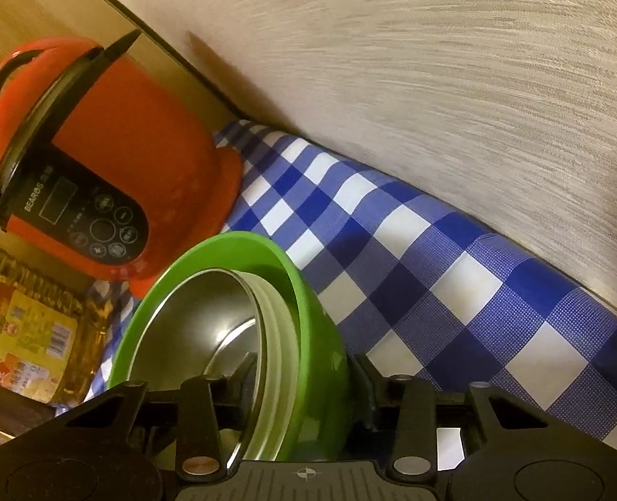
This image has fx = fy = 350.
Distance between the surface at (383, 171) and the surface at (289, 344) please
182 mm.

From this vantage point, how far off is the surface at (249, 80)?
315 mm.

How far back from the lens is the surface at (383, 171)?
260 mm.

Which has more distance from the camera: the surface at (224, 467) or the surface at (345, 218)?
The surface at (345, 218).

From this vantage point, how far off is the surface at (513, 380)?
130 mm.

